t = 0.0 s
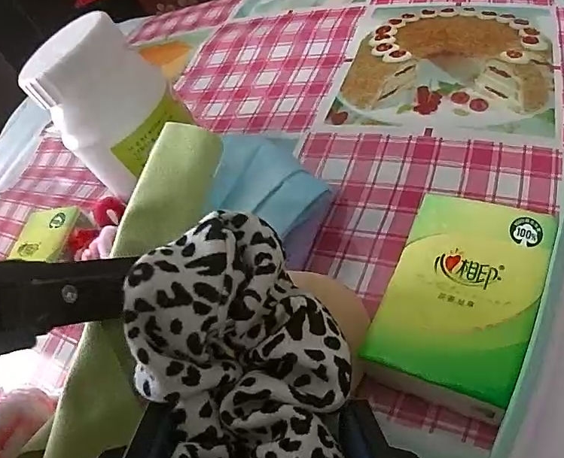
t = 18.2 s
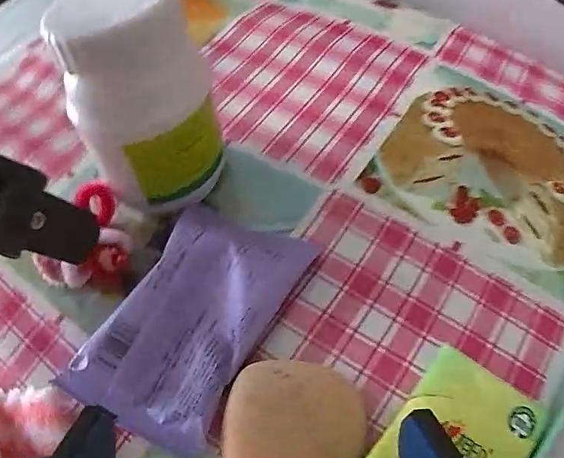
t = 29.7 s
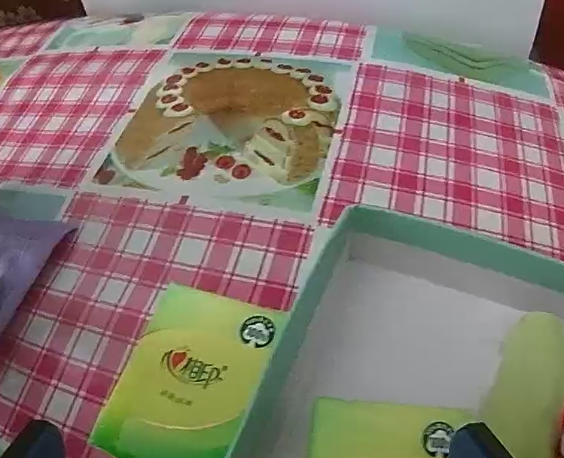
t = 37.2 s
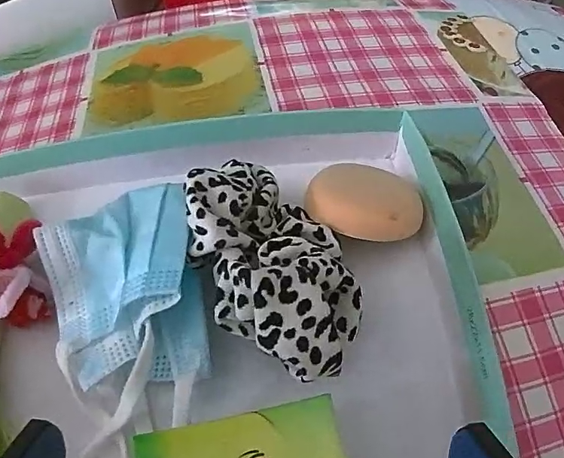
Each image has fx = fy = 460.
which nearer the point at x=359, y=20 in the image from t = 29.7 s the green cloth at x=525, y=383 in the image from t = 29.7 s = green cloth at x=525, y=383 in the image from t = 29.7 s
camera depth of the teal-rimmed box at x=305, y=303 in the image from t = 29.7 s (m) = 0.141
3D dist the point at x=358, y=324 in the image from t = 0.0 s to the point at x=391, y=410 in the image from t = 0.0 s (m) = 0.029
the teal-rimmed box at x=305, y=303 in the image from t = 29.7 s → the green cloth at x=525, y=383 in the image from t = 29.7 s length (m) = 0.076
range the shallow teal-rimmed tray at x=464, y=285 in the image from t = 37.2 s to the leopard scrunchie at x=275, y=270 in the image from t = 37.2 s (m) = 0.070
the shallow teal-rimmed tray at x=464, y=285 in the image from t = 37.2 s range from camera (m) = 0.155
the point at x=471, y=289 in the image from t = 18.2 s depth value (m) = 0.178
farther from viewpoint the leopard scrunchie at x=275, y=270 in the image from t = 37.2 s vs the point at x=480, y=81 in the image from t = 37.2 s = point at x=480, y=81 in the image from t = 37.2 s
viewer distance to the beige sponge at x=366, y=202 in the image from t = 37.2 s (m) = 0.175
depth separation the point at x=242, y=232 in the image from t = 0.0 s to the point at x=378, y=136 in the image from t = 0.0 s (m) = 0.085
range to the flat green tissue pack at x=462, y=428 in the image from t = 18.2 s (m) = 0.125
